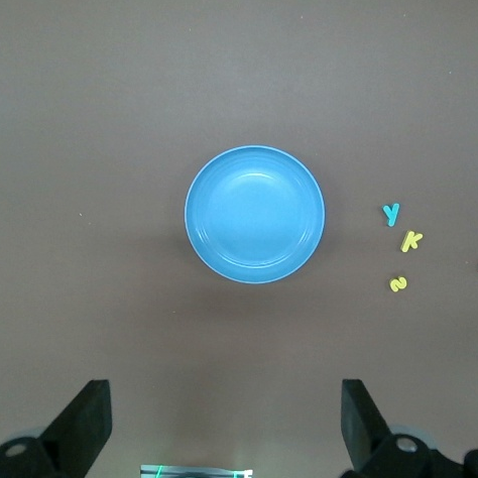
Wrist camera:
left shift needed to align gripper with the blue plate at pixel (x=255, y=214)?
nope

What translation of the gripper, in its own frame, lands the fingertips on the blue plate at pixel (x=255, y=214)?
right 1.4 cm / up 6.4 cm / forward 41.1 cm

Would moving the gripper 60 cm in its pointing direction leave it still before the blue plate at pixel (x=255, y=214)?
nope

